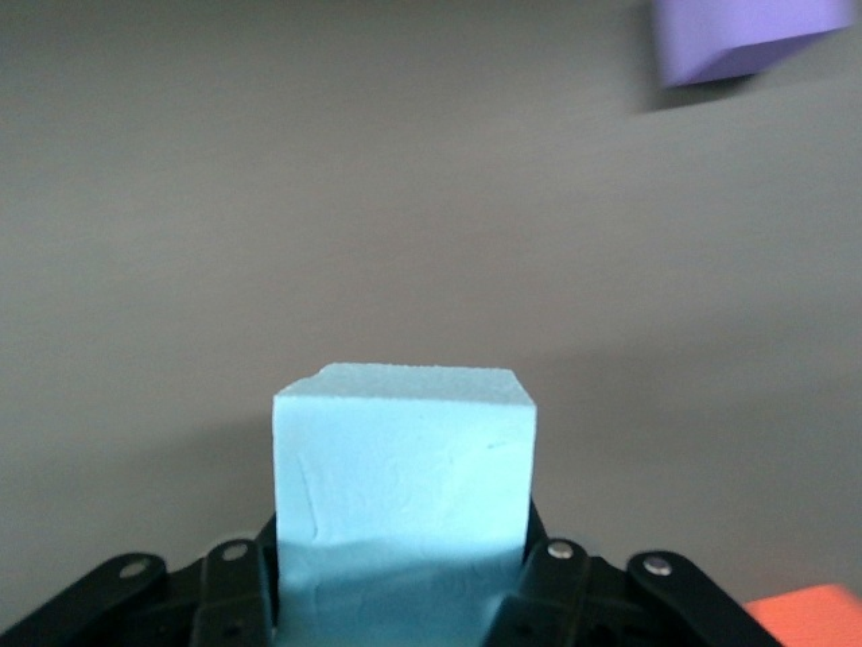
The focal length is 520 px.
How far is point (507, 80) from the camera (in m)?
0.317
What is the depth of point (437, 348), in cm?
33.3
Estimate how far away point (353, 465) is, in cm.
11.7
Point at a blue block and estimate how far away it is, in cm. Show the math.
Position in the image: (406, 461)
Edge pixels: (276, 505), (528, 505)
Span in pixels = 528 − 276 = 252 px
Actual span ≈ 5.8 cm
Depth = focal length × actual span / span in pixels = 520 × 5.8 / 252 = 12.0 cm
